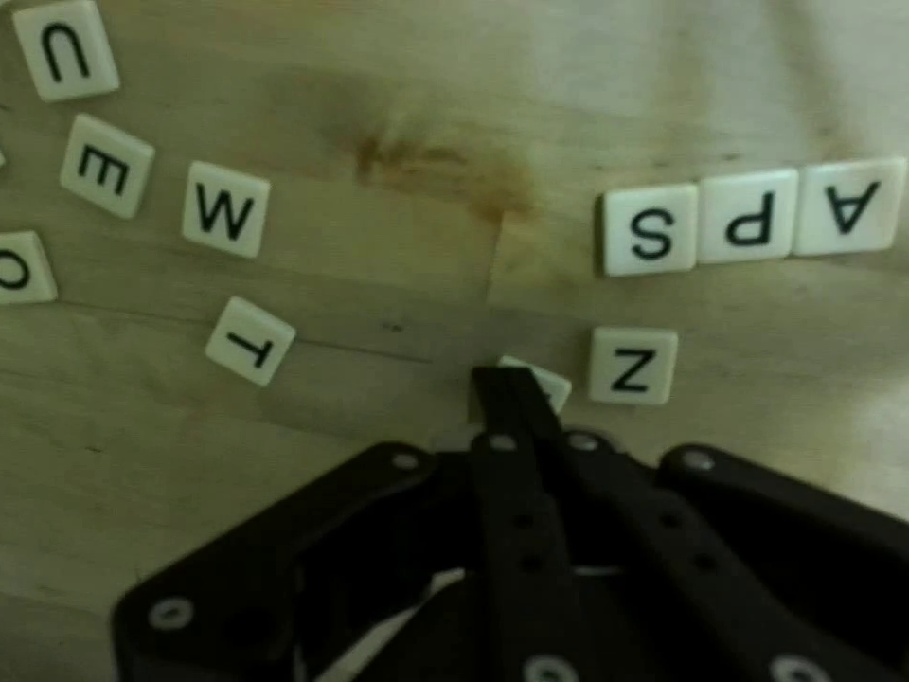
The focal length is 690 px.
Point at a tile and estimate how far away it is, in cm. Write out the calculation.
Location: (108, 157)
Edge pixels: (67, 147), (145, 185)
Size in pixels = √((145 - 67)² + (185 - 147)²) = 87 px
Real size ≈ 2.0 cm
Distance from the camera = focal length · real size / size in pixels = 690 · 2.0 / 87 = 15.9 cm
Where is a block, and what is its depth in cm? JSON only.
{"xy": [62, 31], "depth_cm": 15.0}
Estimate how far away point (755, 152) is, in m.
0.143
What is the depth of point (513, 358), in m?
0.173
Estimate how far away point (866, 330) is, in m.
0.156
